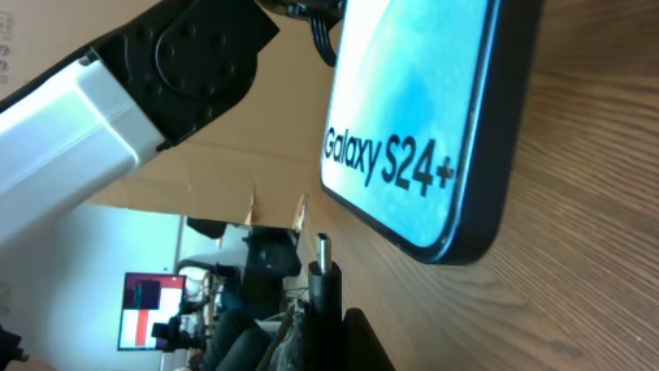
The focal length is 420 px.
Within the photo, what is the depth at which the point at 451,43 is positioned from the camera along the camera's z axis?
2.60 inches

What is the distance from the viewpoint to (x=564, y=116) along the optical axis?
0.927 feet

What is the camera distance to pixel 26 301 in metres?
3.326

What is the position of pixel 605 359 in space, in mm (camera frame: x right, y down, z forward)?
(157, 99, 236)

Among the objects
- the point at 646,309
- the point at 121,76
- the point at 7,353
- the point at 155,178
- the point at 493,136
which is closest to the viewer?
the point at 493,136

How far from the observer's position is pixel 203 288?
2657 mm

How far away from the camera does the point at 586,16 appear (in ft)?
0.897

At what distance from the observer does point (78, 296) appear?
133.53 inches

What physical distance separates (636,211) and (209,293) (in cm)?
261.9

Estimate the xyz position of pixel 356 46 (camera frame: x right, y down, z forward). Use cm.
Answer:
(0.7, -3.8, 11.4)

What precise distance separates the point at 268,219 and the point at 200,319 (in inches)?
68.90

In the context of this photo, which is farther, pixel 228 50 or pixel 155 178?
pixel 155 178

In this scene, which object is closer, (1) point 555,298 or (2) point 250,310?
(1) point 555,298

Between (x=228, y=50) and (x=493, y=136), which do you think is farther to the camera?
(x=228, y=50)

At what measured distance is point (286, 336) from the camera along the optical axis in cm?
7.6

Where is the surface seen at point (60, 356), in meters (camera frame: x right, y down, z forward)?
(-2.122, 1.342, 3.390)

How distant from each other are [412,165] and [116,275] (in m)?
3.855

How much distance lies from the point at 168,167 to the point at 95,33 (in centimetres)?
24.5

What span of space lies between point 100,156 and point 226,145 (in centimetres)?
59.0

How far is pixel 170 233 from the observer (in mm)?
3510

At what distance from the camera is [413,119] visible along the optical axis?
0.244ft

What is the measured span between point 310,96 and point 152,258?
312.8 centimetres

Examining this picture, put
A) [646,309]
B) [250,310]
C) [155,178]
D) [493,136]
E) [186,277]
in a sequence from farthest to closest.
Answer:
[250,310] → [186,277] → [155,178] → [646,309] → [493,136]
